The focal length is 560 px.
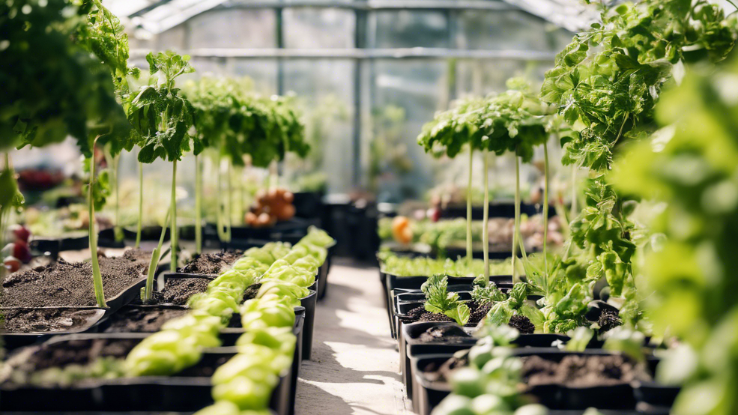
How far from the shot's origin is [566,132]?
2.65 metres

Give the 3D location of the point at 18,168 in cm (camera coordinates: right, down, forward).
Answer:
(-460, -51, 735)

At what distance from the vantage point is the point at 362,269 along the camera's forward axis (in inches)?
229

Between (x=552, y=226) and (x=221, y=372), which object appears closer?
(x=221, y=372)

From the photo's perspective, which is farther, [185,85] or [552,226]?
[552,226]

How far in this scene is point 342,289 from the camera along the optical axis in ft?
15.4

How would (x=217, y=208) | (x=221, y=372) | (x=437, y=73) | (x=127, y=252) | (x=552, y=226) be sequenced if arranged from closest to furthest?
1. (x=221, y=372)
2. (x=127, y=252)
3. (x=217, y=208)
4. (x=552, y=226)
5. (x=437, y=73)

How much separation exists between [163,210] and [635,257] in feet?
14.0

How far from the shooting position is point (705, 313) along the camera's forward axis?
891mm

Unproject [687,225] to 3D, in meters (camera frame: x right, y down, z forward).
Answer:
(0.51, 0.03, 0.89)

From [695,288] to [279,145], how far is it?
367cm

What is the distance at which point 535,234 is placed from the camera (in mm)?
4645

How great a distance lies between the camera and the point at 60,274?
9.16 ft

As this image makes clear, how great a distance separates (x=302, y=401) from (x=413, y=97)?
5.44 metres

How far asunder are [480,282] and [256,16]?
5.74 meters

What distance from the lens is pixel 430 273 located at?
3.16m

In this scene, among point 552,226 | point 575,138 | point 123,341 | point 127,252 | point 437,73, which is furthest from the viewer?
point 437,73

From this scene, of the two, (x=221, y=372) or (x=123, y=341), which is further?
(x=123, y=341)

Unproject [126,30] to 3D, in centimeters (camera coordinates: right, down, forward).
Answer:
(-271, -198, 624)

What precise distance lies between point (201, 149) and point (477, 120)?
130 cm

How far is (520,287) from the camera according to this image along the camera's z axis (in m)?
2.21

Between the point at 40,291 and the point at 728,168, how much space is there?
8.64ft

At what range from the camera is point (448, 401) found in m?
1.30
